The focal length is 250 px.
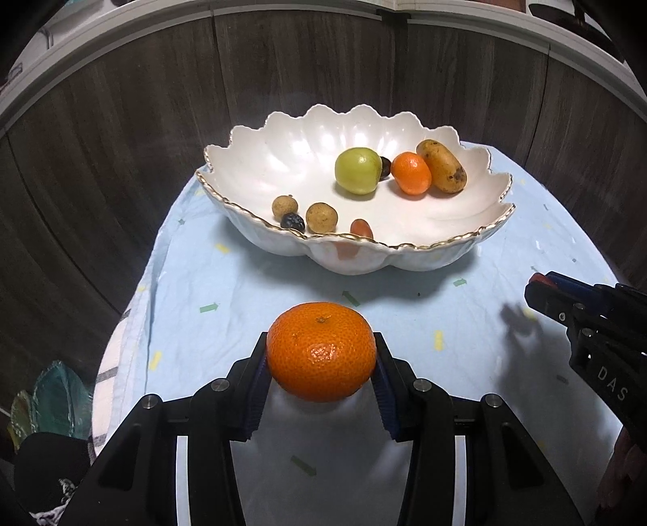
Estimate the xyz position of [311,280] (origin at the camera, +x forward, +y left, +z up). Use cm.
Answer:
(18.2, 0.7, -0.4)

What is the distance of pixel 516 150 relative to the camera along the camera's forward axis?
13.70 inches

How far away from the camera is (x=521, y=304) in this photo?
6.16 inches

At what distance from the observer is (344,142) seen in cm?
29.3

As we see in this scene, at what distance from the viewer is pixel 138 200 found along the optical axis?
0.343 meters

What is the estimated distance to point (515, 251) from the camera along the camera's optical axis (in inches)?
7.67

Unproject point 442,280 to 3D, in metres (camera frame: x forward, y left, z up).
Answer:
(0.179, -0.096, -0.004)

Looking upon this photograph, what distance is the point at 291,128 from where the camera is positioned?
0.276 m

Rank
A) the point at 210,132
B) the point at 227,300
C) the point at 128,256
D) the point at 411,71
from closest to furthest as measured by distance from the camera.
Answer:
the point at 227,300
the point at 210,132
the point at 128,256
the point at 411,71

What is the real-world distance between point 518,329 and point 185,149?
1.669 feet

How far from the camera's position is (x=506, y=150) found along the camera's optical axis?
37.1cm

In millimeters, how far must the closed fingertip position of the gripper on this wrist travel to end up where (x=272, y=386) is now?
41

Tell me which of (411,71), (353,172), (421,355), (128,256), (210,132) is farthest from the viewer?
(411,71)

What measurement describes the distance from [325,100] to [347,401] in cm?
54.8

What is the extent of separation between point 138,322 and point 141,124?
0.332 meters

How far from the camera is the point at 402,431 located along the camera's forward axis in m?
0.062

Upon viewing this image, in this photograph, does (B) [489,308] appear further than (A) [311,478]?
Yes

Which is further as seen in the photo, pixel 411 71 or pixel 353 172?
pixel 411 71

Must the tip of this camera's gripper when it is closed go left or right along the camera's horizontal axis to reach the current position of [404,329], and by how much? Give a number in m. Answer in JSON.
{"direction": "right", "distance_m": 0.055}

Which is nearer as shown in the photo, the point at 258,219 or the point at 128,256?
the point at 258,219

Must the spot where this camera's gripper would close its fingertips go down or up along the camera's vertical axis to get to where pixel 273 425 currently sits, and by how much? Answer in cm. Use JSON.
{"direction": "down", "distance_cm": 4.8}

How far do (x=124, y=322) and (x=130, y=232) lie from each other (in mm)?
305

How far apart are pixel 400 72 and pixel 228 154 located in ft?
1.807

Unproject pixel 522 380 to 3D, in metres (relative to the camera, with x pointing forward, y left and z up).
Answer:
(0.118, -0.139, -0.073)

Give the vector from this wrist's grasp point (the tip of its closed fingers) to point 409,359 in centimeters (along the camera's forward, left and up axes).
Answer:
(1.0, -5.5, -1.7)

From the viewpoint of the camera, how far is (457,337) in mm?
147
